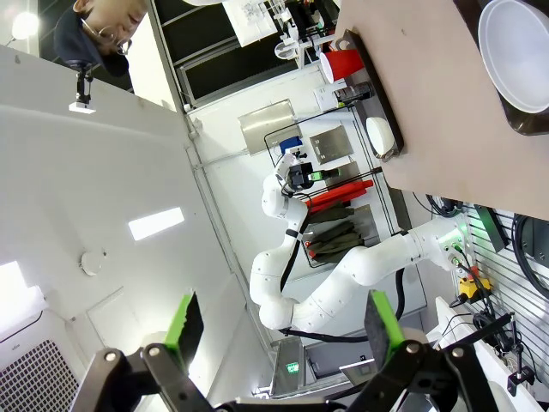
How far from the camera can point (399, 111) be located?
710 mm

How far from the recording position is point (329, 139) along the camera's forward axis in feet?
13.632

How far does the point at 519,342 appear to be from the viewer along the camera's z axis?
1.820 ft

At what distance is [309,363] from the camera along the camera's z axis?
493.4 cm

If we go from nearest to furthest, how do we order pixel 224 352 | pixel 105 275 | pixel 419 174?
1. pixel 419 174
2. pixel 105 275
3. pixel 224 352

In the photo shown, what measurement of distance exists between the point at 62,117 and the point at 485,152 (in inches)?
92.45

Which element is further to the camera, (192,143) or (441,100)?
(192,143)

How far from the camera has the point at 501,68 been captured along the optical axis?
0.250 m

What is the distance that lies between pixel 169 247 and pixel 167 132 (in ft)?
4.909

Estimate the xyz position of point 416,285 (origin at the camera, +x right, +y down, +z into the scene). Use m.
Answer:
(2.068, 1.093, 4.290)

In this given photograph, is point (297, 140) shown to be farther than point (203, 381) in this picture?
Yes

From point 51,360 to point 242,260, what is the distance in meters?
3.583

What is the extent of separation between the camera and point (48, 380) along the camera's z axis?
3.404ft

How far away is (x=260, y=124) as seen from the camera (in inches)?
162.90

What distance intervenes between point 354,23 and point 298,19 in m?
1.819

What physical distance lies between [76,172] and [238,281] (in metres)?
2.979

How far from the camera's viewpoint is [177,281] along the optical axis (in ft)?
9.125

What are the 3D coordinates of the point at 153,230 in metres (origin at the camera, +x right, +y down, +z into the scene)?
(-1.139, 0.159, 2.650)

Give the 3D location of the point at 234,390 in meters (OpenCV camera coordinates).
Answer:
(-0.489, 1.942, 3.006)

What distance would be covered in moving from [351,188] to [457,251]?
11.439 ft

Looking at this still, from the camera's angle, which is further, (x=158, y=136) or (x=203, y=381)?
(x=158, y=136)

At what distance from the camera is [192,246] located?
131.47 inches

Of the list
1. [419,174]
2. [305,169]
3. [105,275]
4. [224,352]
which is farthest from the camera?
[224,352]
